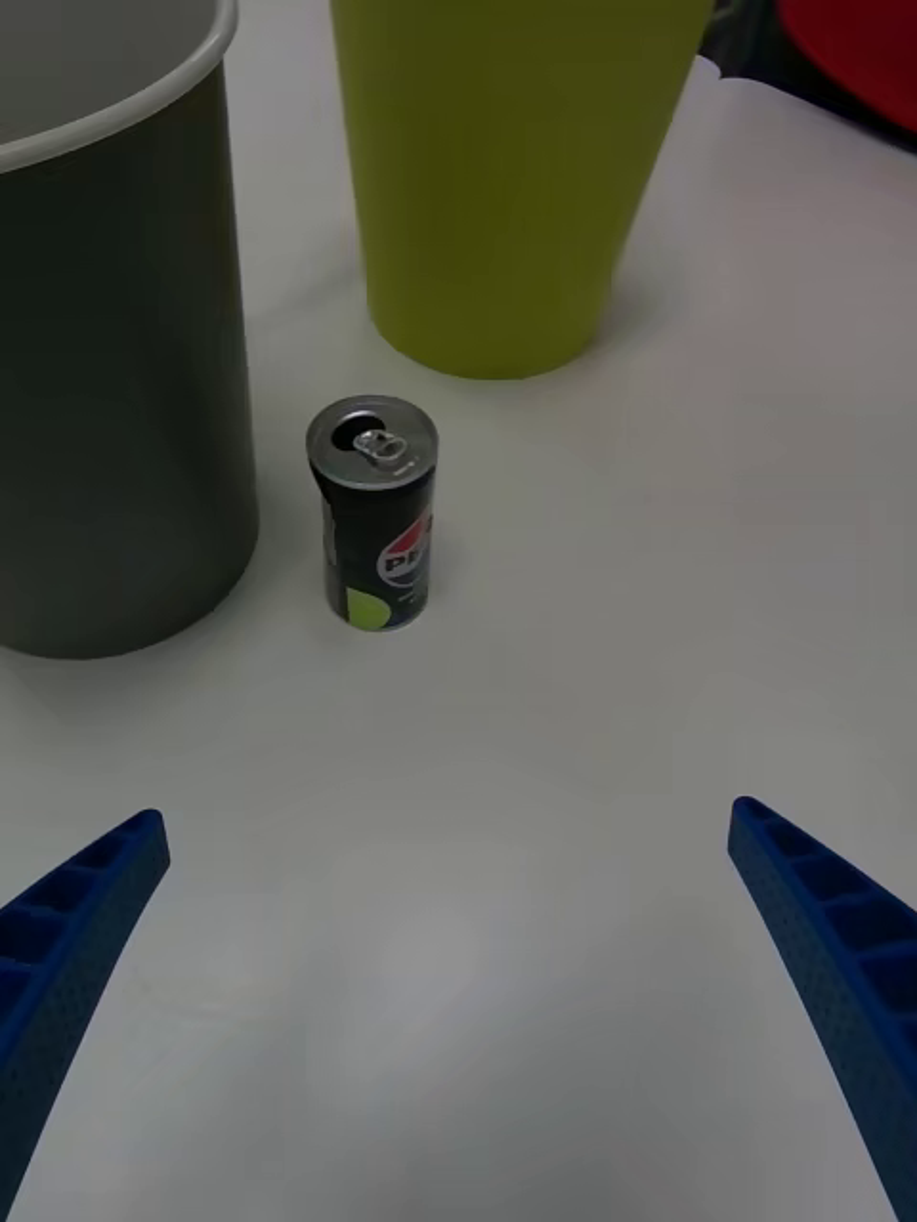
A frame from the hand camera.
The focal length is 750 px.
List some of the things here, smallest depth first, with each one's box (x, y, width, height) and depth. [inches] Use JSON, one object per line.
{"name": "dark gray bucket", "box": [0, 0, 258, 657], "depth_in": 11.0}
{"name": "black pepsi can", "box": [306, 395, 131, 235], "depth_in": 11.6}
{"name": "yellow-green bucket", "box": [332, 0, 377, 378], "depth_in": 13.8}

